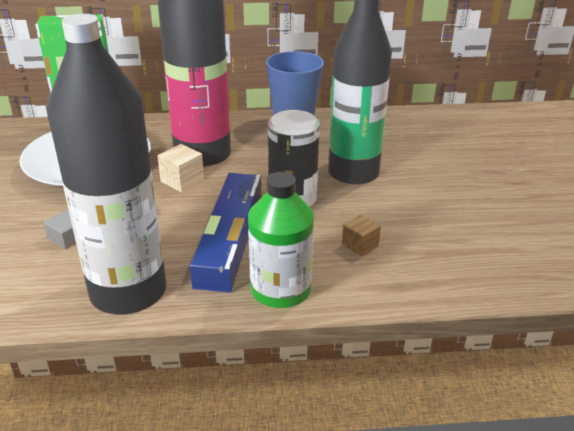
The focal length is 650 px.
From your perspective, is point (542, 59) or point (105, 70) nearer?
point (105, 70)

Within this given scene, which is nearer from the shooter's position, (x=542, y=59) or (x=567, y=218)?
(x=567, y=218)

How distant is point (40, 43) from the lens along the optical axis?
953 mm

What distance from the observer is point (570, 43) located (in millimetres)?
1365

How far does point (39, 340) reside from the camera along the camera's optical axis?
0.676m

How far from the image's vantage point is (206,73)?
2.910 ft

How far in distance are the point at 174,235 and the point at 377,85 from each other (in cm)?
32.7

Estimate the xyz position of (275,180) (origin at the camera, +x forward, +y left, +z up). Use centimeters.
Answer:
(66.1, 1.1, 3.6)

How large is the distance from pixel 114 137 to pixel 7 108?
87.5 centimetres

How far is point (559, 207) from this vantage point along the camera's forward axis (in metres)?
0.883

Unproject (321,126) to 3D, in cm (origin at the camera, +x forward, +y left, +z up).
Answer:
(107.4, -5.7, 14.7)

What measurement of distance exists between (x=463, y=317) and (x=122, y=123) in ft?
1.353

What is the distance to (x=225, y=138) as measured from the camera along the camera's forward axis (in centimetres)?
96.6

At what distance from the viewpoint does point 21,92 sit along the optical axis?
1325 mm

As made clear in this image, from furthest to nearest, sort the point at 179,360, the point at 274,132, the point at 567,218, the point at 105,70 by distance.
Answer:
the point at 179,360 > the point at 567,218 > the point at 274,132 > the point at 105,70

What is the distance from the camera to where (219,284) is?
0.733 metres

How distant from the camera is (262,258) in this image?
2.247 feet

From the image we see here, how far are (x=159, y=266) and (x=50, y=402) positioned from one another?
121.5 cm

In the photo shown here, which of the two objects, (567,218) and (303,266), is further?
(567,218)

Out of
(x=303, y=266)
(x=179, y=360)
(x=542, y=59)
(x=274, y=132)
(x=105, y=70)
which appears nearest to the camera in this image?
(x=105, y=70)

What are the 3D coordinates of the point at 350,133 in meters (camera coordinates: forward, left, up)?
(0.885, -0.087, 0.111)

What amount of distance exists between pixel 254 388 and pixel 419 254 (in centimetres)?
109.5

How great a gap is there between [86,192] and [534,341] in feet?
5.303
